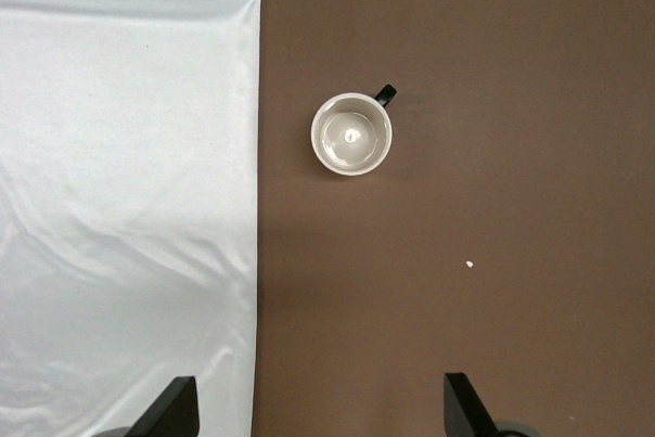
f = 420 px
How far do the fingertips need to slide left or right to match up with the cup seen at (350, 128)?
Right by 1.6 centimeters.
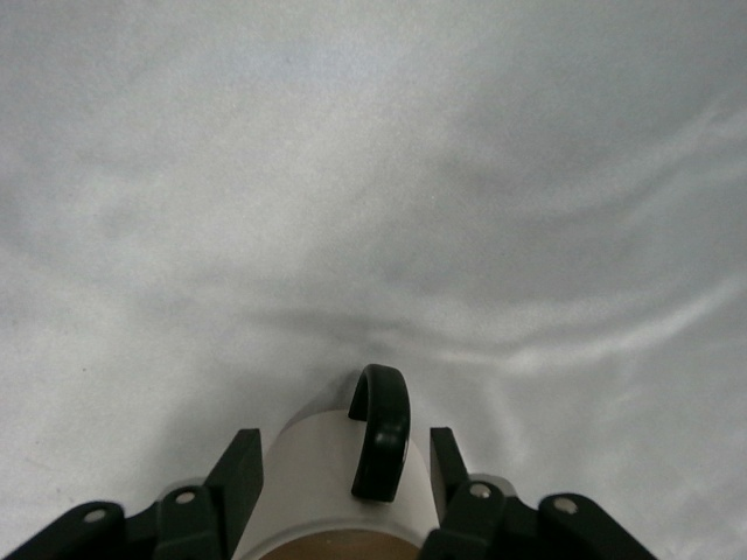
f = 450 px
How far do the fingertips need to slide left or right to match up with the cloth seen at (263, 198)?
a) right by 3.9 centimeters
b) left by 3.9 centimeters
b
